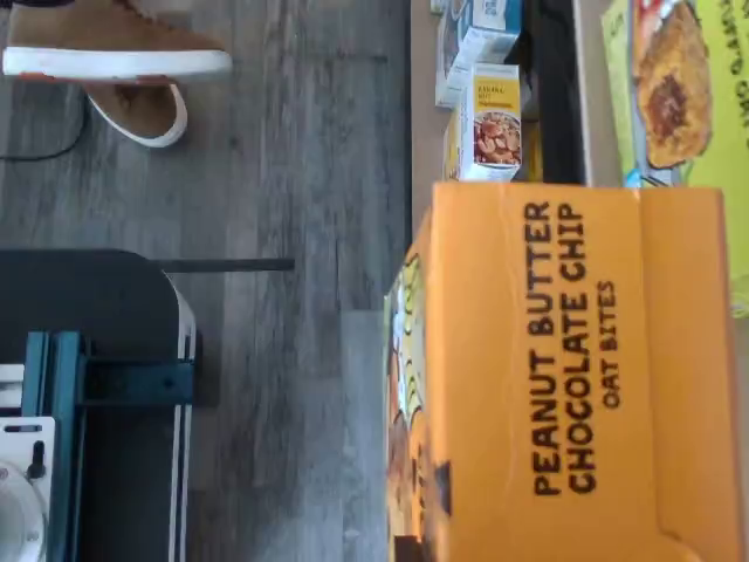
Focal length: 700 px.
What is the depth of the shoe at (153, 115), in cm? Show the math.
True span ≈ 12.2 cm
Edges: (101, 115), (186, 115)
Span in the image = 186 - 101 = 85 px
Distance from the camera = focal length * true span / span in the image = 700 * 12.2 / 85 = 100.5 cm
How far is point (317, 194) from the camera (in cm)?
110.1
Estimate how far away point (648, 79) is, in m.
0.312
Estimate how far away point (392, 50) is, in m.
1.177
